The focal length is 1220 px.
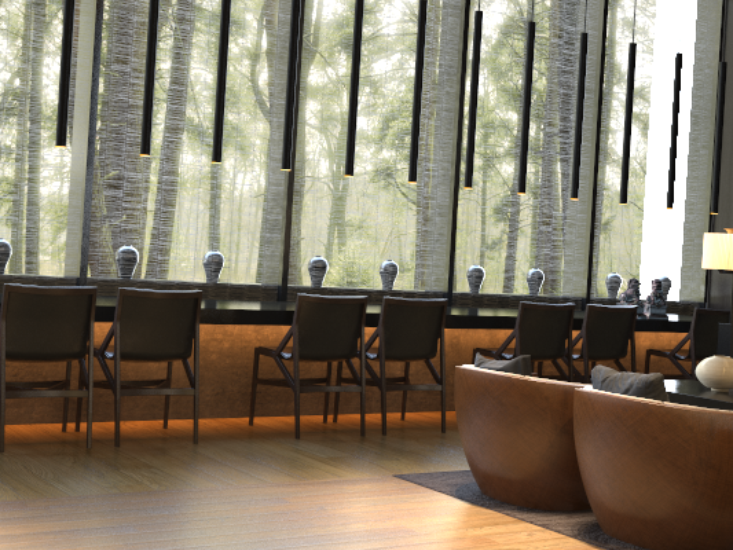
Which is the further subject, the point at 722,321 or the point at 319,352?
the point at 722,321

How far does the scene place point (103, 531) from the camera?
464 cm

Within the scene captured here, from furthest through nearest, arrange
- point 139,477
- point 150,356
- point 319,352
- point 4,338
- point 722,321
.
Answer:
1. point 722,321
2. point 319,352
3. point 150,356
4. point 4,338
5. point 139,477

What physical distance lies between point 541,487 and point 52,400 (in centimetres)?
318

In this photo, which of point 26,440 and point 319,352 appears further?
point 319,352

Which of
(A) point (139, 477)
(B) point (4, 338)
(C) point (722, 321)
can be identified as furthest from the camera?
(C) point (722, 321)

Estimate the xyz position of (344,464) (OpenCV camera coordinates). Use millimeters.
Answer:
(-108, 965, 6277)

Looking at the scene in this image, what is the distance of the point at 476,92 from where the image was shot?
8579mm

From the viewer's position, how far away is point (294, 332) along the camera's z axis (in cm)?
707

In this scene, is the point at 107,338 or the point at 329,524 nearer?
the point at 329,524

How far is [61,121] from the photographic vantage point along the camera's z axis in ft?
23.4

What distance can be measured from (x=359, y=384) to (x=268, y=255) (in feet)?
7.20

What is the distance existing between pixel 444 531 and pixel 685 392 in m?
1.48

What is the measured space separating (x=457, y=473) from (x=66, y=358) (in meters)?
2.10

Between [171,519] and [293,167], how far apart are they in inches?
184

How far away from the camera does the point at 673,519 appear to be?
453 cm

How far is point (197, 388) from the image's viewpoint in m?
6.74

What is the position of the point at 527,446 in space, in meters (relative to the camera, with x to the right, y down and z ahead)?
(0.69, 0.74, 5.23)

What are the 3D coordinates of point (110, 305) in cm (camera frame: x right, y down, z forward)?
(-141, 17, 697)

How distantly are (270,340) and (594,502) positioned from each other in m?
3.43

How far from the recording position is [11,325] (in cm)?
631

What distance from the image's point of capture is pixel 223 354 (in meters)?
7.69

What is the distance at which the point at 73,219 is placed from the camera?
8.62 metres
